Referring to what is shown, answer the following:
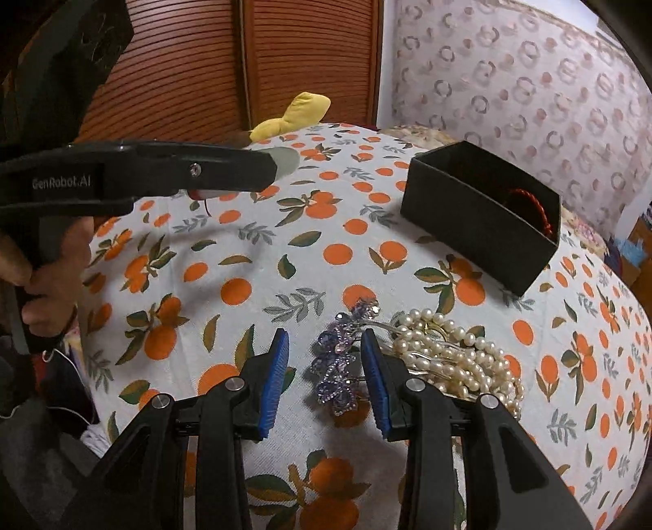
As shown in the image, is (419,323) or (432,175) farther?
(432,175)

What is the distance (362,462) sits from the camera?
0.094m

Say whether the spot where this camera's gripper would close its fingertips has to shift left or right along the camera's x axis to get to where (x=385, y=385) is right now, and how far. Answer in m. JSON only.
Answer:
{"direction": "right", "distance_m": 0.020}

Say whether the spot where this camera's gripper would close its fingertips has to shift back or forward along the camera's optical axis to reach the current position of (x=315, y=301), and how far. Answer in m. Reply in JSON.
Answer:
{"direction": "forward", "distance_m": 0.027}

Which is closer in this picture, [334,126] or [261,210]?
[261,210]

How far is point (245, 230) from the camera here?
20.1 centimetres

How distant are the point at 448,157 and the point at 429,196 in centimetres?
8.0

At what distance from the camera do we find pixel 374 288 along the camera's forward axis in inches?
6.38

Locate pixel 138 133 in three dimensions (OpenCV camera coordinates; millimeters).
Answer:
(-526, -400, 478)

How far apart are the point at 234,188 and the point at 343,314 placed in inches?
3.64

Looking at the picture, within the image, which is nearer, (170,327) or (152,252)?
(170,327)

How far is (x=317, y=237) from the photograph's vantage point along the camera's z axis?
0.637 feet

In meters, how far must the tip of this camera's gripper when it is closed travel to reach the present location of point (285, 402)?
0.038

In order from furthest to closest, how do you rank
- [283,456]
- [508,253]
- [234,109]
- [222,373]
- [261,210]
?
[234,109] → [261,210] → [508,253] → [222,373] → [283,456]

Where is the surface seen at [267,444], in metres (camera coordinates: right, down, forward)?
(-0.027, 0.082, 0.100)

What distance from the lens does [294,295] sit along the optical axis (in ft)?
0.521

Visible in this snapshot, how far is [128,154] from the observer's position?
0.047 metres

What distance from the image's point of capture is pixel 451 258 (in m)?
0.180

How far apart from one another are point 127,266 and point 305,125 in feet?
1.734

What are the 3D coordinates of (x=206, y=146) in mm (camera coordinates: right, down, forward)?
(-46, -50, 80)

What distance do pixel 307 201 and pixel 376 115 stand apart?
1.288m

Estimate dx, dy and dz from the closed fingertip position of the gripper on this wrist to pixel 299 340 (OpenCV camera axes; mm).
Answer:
(-15, 0, 9)

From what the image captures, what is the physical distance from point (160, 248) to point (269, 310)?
127 millimetres

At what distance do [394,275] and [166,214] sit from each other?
234mm

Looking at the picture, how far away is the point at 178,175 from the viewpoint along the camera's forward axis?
0.072 meters

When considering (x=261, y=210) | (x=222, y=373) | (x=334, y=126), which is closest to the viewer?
(x=222, y=373)

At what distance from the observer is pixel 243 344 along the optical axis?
13.6 centimetres
